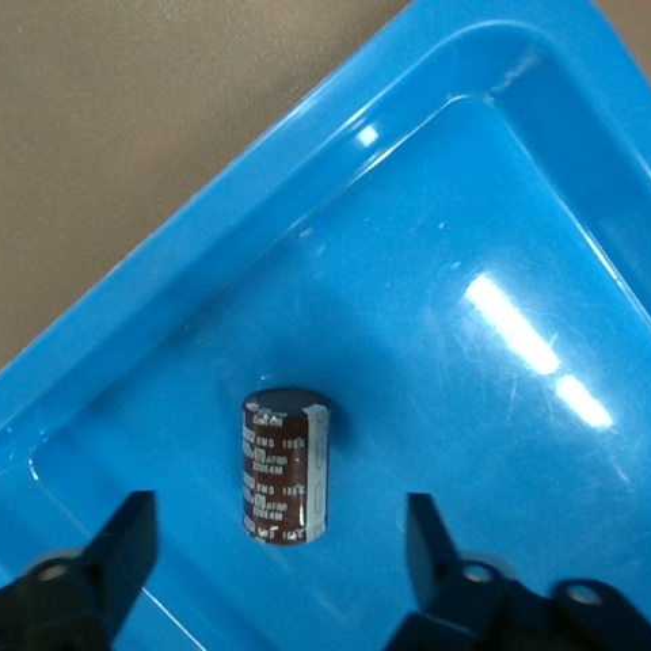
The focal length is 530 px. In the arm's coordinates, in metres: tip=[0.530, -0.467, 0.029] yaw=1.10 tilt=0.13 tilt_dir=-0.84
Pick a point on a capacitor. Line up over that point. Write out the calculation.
Capacitor: at (284, 465)
Where the gripper would land: (280, 528)
Offset right in the picture ≈ 0.002 m
Offset up in the picture ≈ 0.021 m
Picture right, in the arm's axes = (cos(yaw), sin(yaw)) = (cos(1.10), sin(1.10)) = (0.454, 0.891)
Picture up, in the arm's axes = (-sin(yaw), cos(yaw)) = (-0.891, 0.454)
Move = offset right * picture right + offset up * picture up = 0.002 * (0.454, 0.891) + 0.021 * (-0.891, 0.454) = (-0.018, 0.011) m
Target = tip + move = (0.530, -0.467) + (-0.018, 0.011) = (0.512, -0.456) m
Length of the move = sqrt((-0.018)^2 + 0.011^2) = 0.021 m
Lined up already (within 0.02 m)? 0.021 >= 0.02, so no
